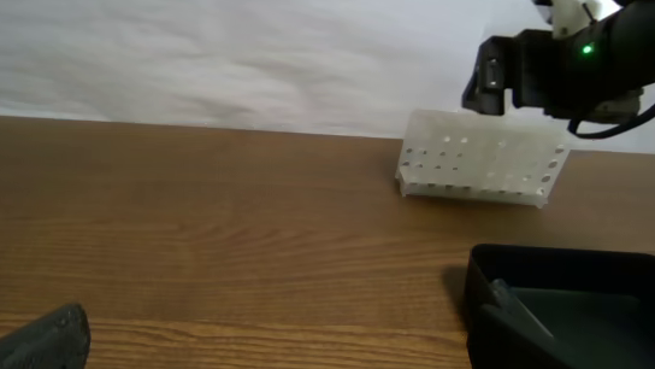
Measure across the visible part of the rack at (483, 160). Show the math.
Real size ≈ 19.0 cm
Edges: (400, 151), (562, 165)
Size in pixels = √((562 - 400)² + (165 - 151)²) = 163 px
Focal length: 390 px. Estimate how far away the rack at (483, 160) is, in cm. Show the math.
Distance from the camera = focal length · real size / size in pixels = 390 · 19.0 / 163 = 45.5 cm
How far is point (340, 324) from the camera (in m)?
0.310
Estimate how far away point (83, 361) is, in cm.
9.7
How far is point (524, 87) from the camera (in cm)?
31.3
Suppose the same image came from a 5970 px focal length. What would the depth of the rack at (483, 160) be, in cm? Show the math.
Distance from the camera = focal length · real size / size in pixels = 5970 · 19.0 / 163 = 695.9 cm
